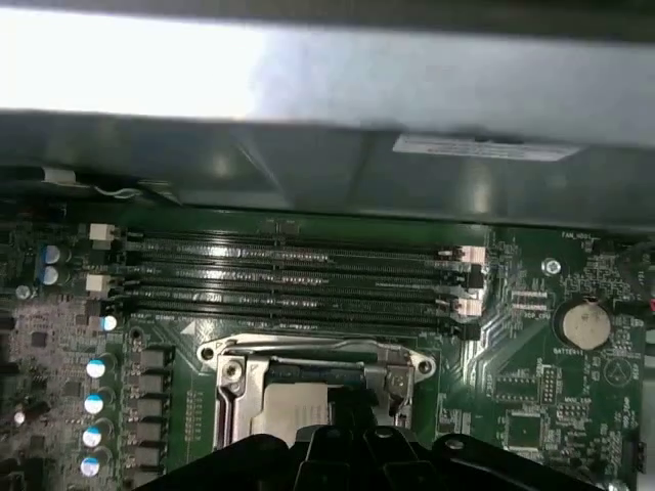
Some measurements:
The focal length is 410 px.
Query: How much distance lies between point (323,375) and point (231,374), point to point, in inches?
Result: 1.5 in
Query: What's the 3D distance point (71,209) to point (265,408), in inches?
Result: 4.8 in
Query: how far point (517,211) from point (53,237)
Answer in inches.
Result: 7.6 in
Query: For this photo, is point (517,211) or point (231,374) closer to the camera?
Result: point (517,211)
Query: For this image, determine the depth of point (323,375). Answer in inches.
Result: 6.8 in
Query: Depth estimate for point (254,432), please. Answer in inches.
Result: 6.7 in
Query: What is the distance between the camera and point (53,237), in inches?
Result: 7.0 in
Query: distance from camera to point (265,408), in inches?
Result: 6.7 in
